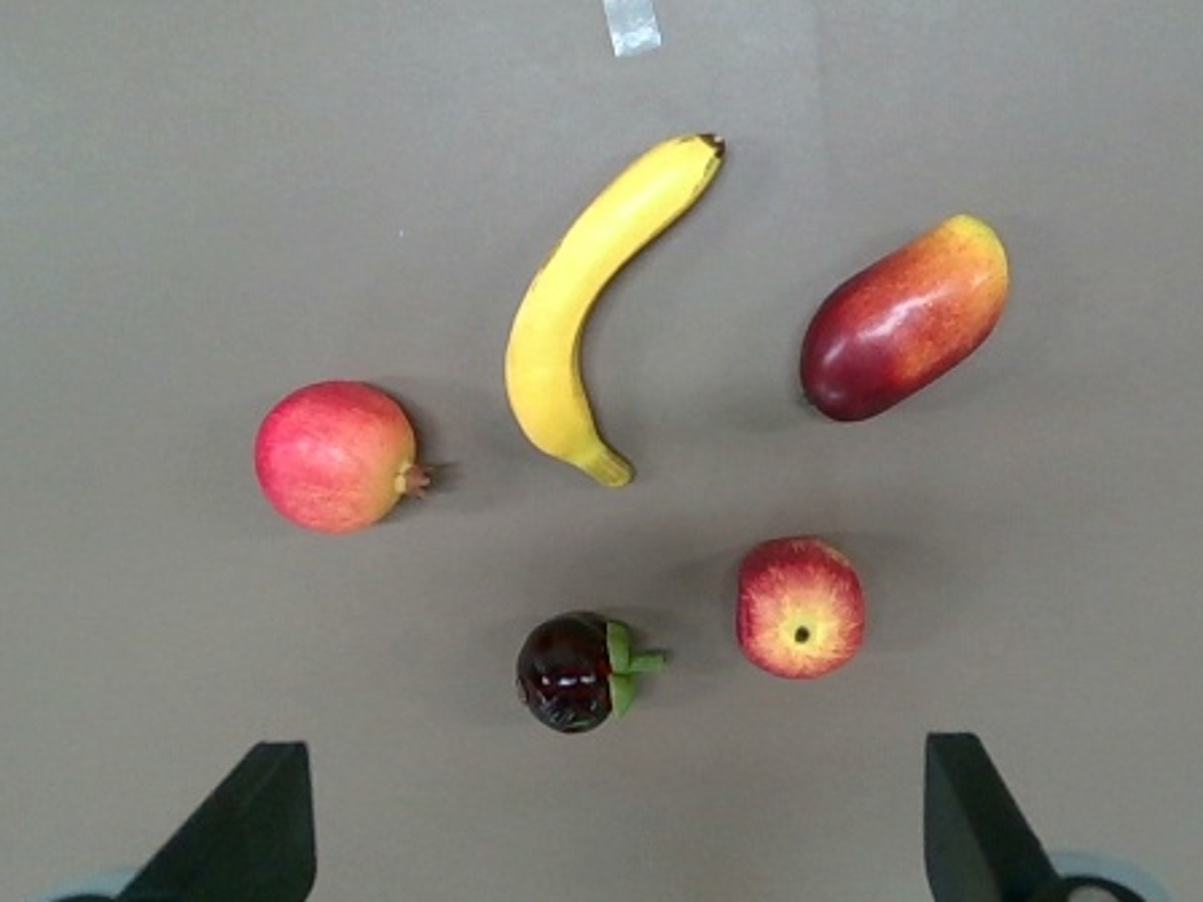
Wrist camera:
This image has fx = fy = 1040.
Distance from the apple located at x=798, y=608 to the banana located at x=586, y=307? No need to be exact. About 7 inches.
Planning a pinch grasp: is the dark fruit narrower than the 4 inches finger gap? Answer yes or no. Yes.
